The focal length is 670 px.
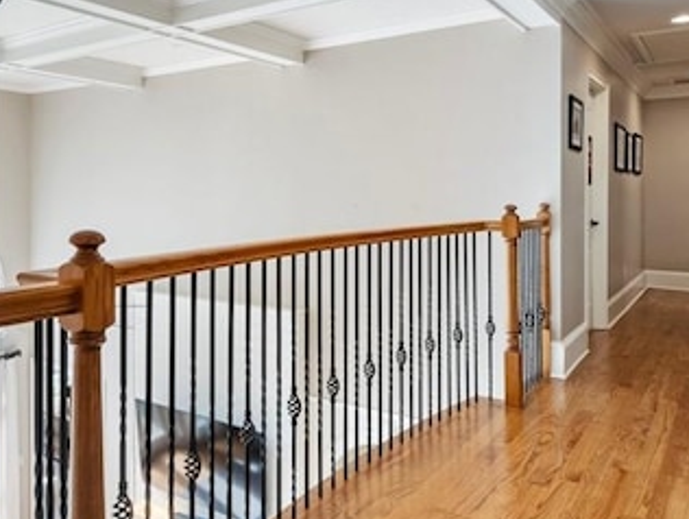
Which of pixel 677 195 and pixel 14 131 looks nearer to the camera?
pixel 14 131

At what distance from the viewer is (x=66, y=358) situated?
4.55 feet

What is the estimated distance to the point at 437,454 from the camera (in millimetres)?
3107

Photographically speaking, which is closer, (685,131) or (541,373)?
(541,373)

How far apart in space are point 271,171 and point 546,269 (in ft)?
7.26

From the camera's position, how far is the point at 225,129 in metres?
5.69

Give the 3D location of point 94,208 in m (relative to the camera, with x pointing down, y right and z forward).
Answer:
(-0.52, -2.54, 6.44)

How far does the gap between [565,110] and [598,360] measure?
1.71 meters

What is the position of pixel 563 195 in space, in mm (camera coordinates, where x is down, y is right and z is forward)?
(-434, 1349, 4605)

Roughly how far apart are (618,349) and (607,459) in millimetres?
2342

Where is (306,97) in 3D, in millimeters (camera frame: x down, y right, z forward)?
(-1302, -324, 5275)

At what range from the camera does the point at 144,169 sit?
6.15 m

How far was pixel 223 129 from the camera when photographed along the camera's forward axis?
5.70 meters

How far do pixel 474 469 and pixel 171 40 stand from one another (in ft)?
11.1

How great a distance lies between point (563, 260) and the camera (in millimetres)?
4663

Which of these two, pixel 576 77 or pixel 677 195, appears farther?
pixel 677 195

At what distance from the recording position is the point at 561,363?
4.60 metres

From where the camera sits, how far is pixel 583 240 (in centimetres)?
530

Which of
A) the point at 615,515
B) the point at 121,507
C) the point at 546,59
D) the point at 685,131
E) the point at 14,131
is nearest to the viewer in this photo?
the point at 121,507

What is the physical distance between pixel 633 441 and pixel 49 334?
2.84 m

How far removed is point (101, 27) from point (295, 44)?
1487 millimetres

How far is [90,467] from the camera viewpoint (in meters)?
1.35

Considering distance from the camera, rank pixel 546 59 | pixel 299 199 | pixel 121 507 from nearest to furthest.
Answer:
pixel 121 507
pixel 546 59
pixel 299 199
